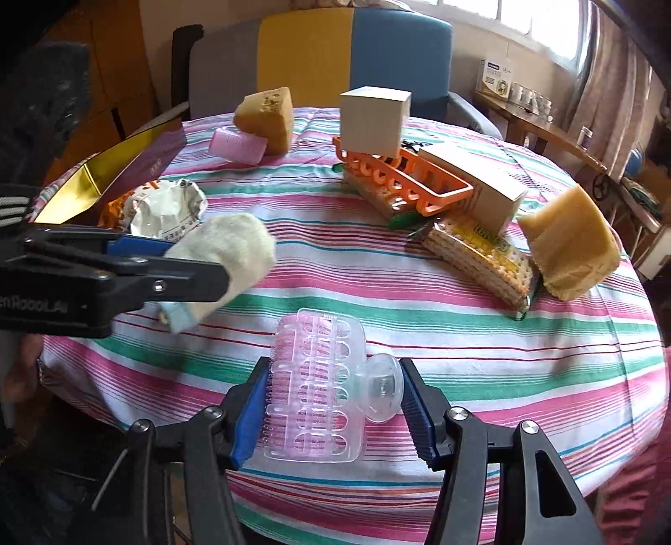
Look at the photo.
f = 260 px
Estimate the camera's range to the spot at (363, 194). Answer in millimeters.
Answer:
215
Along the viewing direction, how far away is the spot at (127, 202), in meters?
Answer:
0.14
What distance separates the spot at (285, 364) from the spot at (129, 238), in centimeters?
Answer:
12
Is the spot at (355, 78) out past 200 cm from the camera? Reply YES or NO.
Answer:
NO
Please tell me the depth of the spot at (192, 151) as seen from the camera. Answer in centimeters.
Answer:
31
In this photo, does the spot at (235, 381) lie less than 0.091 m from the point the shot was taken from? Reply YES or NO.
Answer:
NO
